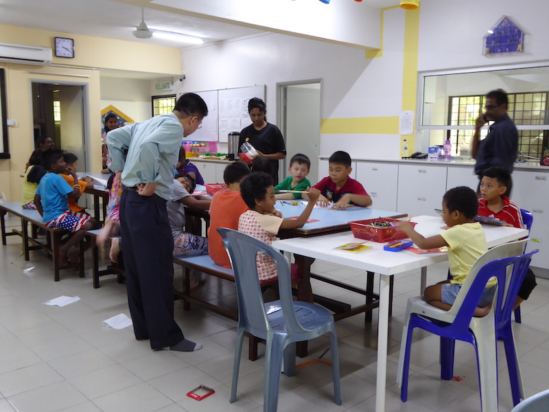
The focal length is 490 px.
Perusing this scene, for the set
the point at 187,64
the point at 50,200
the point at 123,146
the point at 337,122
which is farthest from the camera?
the point at 187,64

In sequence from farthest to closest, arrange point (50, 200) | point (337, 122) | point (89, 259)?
1. point (337, 122)
2. point (89, 259)
3. point (50, 200)

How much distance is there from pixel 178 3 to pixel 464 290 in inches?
126

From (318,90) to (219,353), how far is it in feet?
18.7

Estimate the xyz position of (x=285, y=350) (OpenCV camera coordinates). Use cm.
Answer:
(5, 74, 249)

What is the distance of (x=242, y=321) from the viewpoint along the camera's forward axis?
2.19 meters

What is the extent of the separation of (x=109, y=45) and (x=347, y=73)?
4085 millimetres

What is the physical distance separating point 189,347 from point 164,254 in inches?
22.2

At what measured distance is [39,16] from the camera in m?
6.39

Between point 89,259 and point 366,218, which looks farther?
point 89,259

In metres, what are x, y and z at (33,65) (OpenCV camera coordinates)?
(-3.57, -2.08, 7.21)

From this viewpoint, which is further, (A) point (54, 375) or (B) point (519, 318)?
(B) point (519, 318)

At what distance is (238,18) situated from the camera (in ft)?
14.2

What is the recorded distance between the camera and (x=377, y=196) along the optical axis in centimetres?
545

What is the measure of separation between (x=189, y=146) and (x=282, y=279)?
22.8 ft

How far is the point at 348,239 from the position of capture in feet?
7.98

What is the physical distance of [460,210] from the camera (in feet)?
7.14

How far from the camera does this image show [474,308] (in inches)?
76.9

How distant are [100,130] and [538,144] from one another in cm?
629

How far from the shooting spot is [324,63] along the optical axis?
6.47m

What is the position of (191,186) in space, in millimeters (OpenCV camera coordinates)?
(-671, -159, 3957)

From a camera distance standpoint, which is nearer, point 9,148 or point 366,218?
point 366,218

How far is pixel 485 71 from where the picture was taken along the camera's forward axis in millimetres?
5008
